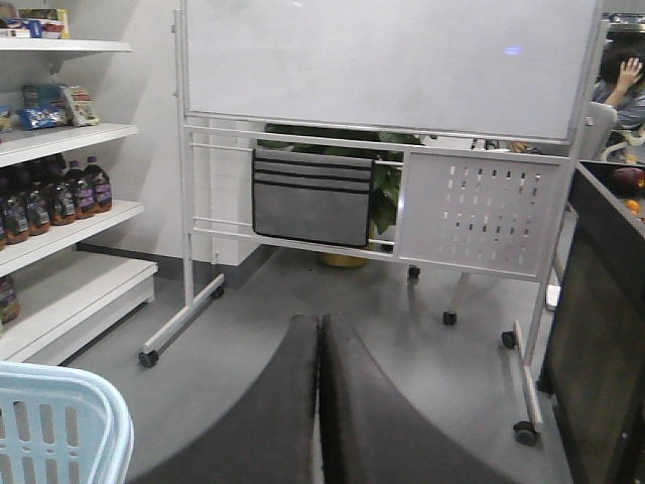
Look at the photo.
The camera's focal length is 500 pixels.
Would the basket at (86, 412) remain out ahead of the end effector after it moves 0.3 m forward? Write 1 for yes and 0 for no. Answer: 0
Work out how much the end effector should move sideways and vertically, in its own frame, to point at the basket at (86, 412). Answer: left: 152 mm / down: 163 mm
